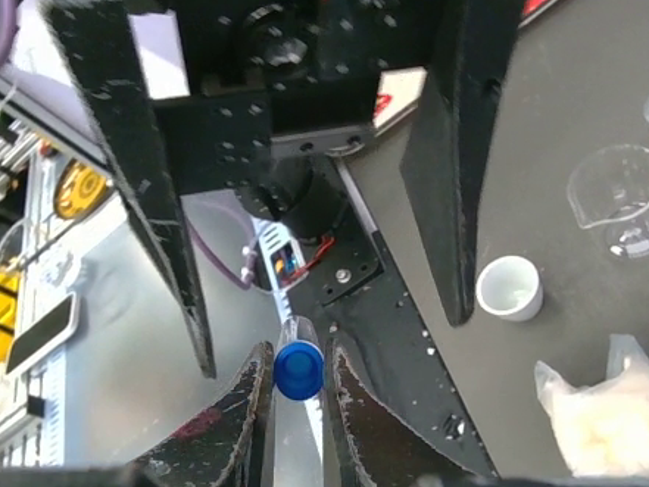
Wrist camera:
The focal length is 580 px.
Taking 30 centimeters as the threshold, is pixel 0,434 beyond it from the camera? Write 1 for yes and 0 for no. 1
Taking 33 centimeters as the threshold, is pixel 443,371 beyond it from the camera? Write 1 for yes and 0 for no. 1
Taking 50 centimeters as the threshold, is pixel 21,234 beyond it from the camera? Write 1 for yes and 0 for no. 1
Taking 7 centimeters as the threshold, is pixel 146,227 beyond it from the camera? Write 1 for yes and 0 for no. 1
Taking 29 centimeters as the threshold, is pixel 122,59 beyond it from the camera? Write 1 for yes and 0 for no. 0
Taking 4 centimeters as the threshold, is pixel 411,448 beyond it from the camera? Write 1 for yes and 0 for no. 1
